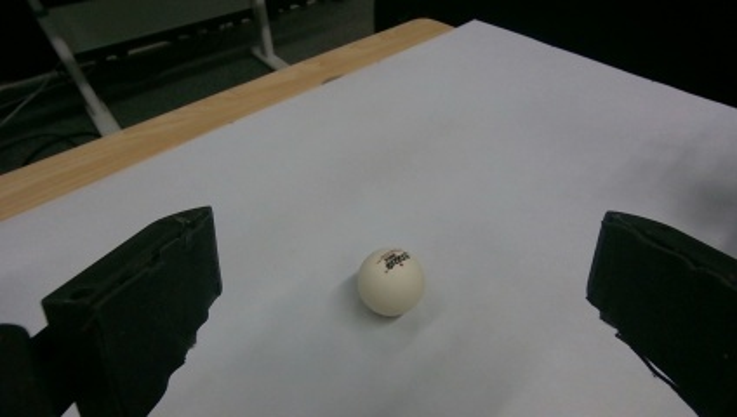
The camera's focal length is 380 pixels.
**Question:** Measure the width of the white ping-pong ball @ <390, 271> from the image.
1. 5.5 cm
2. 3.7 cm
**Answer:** 2

